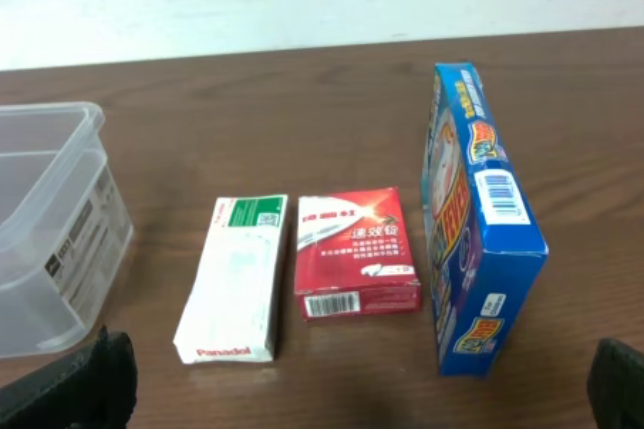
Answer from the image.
The gap between the jaw tips and the container seen at x=22, y=223 is about 0.191 m.
Measured at the fingertips, my distance to the blue box seen at x=484, y=236 is 0.104 m.
In the pointing direction, the distance still to close between the jaws and the red box seen at x=357, y=280 is 0.147 m.
